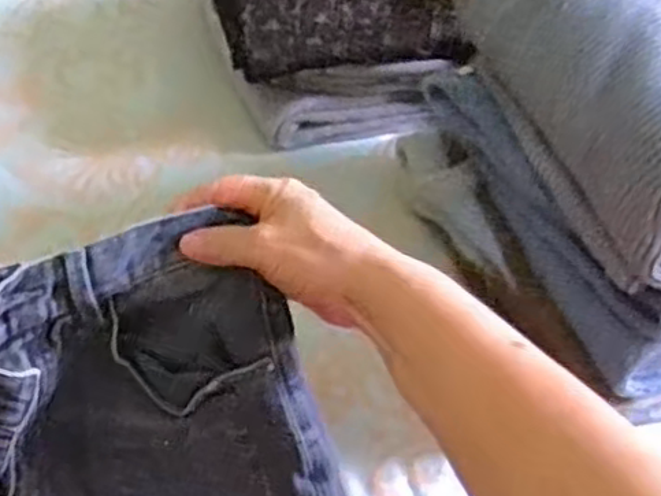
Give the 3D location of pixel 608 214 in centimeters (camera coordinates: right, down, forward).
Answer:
(19.0, -2.3, 56.7)

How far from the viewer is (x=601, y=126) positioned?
0.57 metres

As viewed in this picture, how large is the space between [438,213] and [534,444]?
1.385 feet

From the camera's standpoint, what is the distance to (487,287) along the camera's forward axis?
0.72 m

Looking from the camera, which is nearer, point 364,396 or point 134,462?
point 134,462

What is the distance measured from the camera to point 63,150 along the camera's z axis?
88.7 cm

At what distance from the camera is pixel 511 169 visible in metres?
0.69

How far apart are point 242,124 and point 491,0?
1.066 ft

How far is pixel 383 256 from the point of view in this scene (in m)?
0.46

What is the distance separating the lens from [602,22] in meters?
0.61

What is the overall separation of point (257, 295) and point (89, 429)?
134 millimetres

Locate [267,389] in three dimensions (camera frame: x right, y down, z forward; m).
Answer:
(-0.039, 0.088, 0.520)

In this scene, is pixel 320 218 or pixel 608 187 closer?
pixel 320 218

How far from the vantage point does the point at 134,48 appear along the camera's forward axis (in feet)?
3.27

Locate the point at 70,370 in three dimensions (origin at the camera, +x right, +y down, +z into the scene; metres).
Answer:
(-0.156, 0.074, 0.508)

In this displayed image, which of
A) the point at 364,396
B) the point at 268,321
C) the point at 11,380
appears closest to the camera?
the point at 11,380

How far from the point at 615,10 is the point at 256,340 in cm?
35.1

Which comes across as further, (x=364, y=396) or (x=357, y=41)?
(x=357, y=41)

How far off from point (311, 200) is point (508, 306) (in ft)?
0.91

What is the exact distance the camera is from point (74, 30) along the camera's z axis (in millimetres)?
1022

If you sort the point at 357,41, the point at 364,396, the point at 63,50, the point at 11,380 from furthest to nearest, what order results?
the point at 63,50, the point at 357,41, the point at 364,396, the point at 11,380

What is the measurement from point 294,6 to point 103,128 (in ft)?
0.79

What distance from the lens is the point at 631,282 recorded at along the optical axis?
1.921 feet
